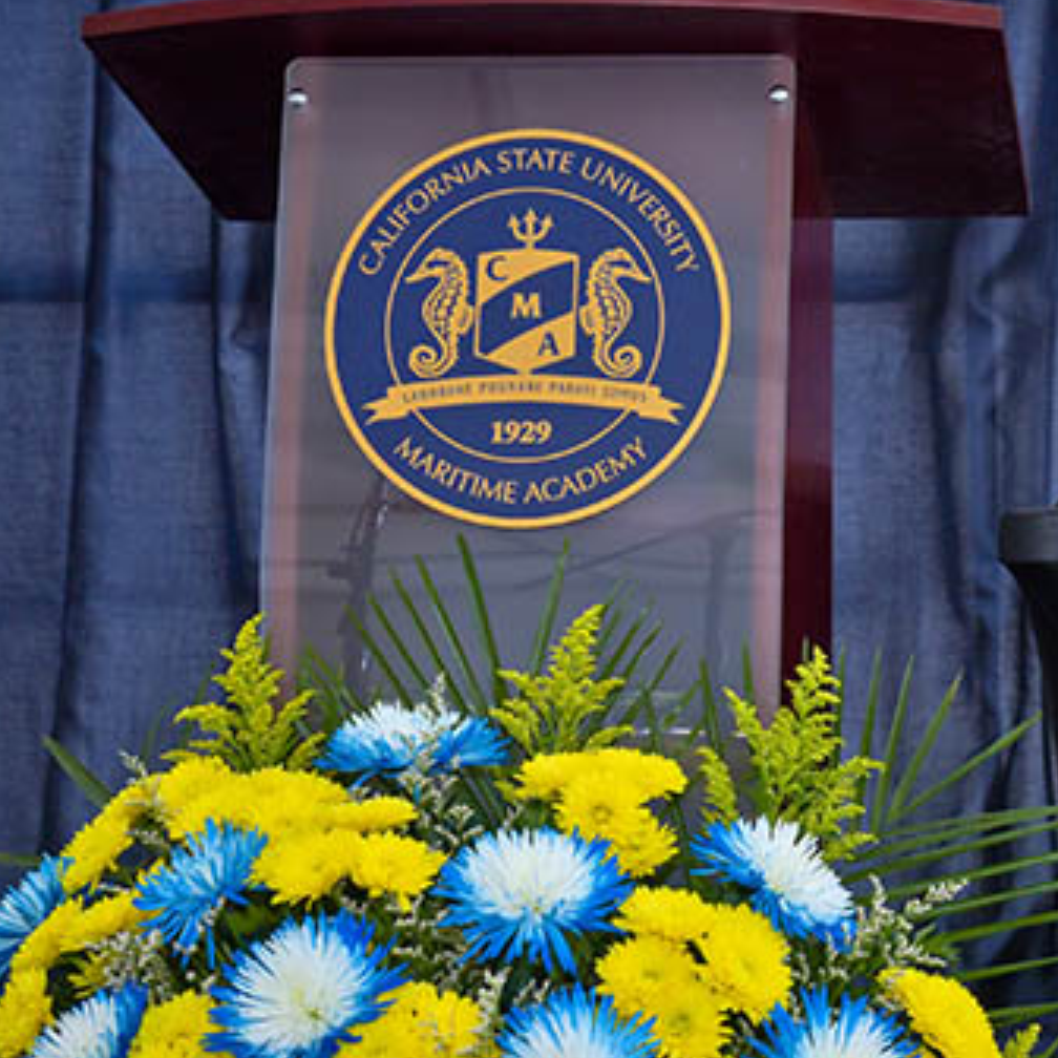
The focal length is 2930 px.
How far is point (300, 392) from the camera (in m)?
2.146
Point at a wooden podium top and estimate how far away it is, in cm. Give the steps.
Location: (848, 58)
Opposite edges: (83, 39), (1009, 86)
Size in pixels = √((1009 − 83)² + (86 − 39)²) = 927 px
Actual size ≈ 70.0 cm
Depth = focal length × actual size ÷ size in pixels = 2930 × 70.0 ÷ 927 = 221.3 cm
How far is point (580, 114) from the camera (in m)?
2.147
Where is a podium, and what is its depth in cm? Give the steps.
Location: (565, 275)
Opposite edges: (281, 303), (1018, 209)
Size in pixels = √((1018 − 281)² + (303 − 209)²) = 743 px
Actual size ≈ 53.9 cm
Depth = focal length × actual size ÷ size in pixels = 2930 × 53.9 ÷ 743 = 212.6 cm
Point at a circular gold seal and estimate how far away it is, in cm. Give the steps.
Location: (527, 329)
Opposite edges: (354, 436), (700, 218)
Size in pixels = √((700 − 354)² + (436 − 218)²) = 409 px
Actual size ≈ 29.4 cm
Depth = focal length × actual size ÷ size in pixels = 2930 × 29.4 ÷ 409 = 210.6 cm
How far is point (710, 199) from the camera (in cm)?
211.8
